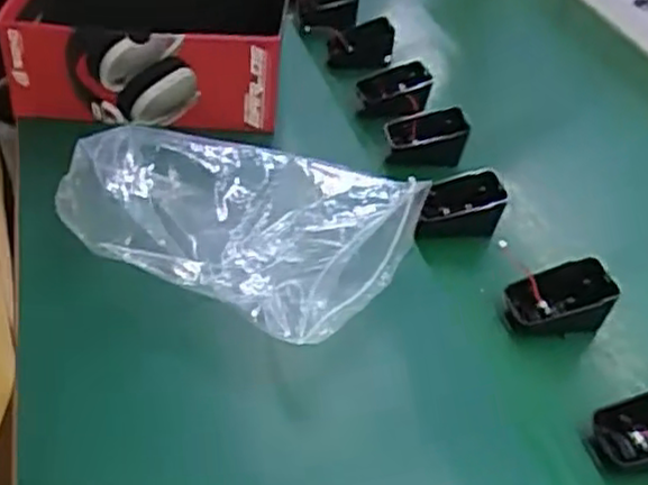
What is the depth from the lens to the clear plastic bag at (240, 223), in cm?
56.3
